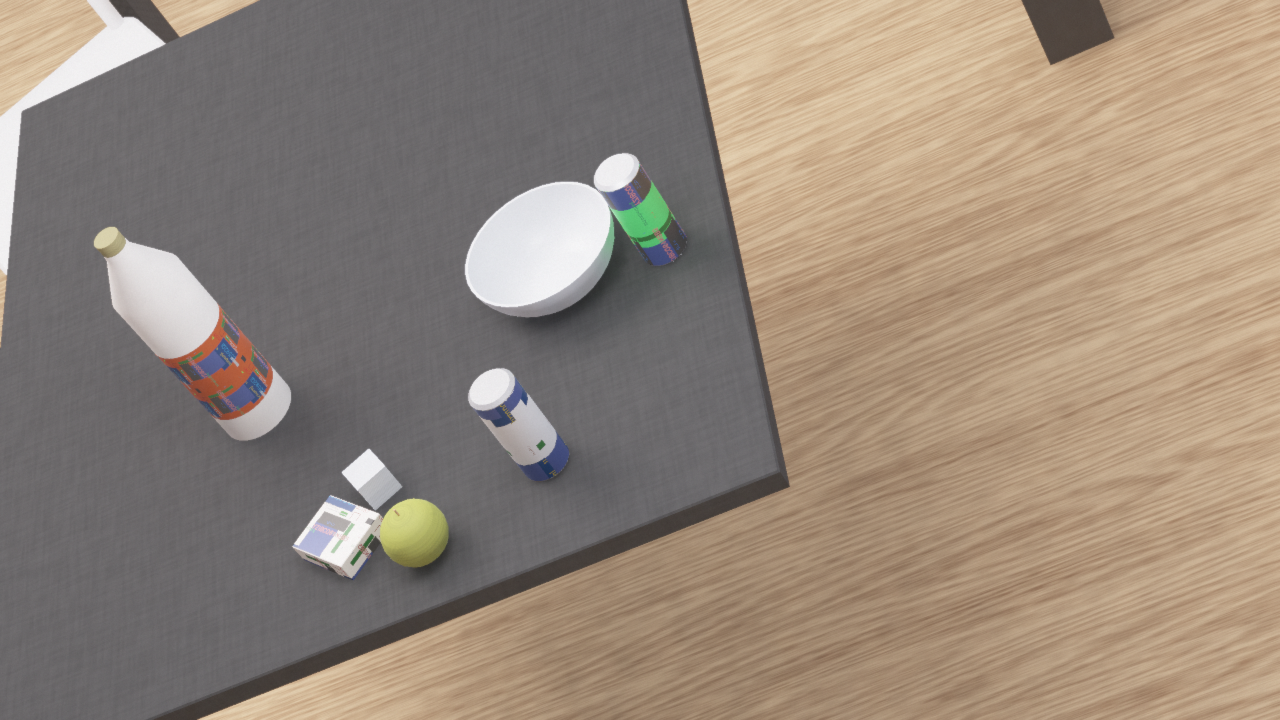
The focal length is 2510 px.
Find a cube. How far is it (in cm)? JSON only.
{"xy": [372, 479], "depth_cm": 267.9}
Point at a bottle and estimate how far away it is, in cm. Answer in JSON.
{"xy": [193, 337], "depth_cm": 274.3}
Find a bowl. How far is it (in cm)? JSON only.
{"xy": [542, 250], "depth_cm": 283.5}
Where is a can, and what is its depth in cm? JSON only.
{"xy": [518, 424], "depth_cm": 255.0}
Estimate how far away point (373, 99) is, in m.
3.169
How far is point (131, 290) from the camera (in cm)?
269.4
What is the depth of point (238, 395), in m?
2.811
